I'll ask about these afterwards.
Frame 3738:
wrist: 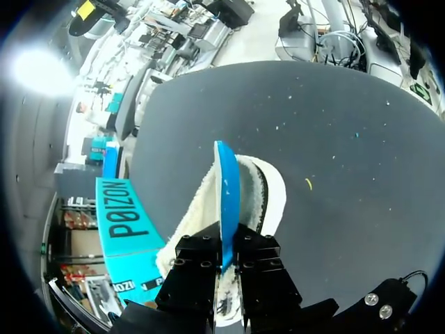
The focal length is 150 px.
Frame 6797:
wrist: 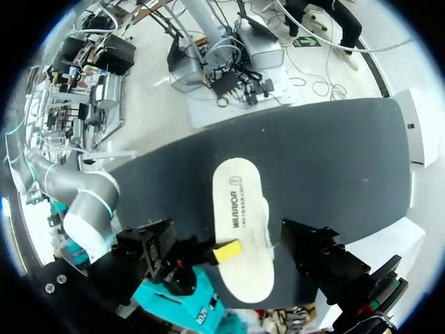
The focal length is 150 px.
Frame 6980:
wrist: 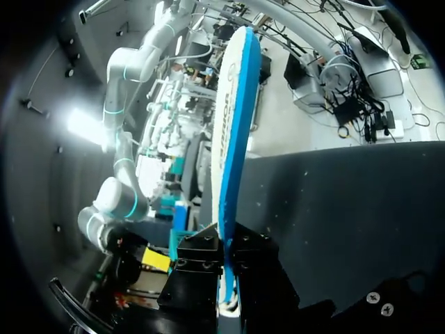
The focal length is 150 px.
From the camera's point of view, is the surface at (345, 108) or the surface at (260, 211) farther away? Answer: The surface at (345, 108).
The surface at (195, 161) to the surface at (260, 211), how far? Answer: 118.1 cm.
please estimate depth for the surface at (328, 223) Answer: 15.9 cm.
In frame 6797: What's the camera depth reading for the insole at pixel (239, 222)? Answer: 19.1 cm.
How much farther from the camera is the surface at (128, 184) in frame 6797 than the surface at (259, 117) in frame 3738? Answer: 28.6 cm.
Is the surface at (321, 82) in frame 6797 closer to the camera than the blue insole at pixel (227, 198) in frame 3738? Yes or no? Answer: No.
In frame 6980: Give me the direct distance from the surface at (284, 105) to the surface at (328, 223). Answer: 149.1 cm.
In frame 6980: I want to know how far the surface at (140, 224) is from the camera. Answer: 157.5 cm.
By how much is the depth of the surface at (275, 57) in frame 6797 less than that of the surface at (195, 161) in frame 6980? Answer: 72.4 cm.
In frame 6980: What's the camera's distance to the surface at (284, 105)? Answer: 135.3 cm.
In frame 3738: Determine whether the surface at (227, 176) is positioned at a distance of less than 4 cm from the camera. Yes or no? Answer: No.
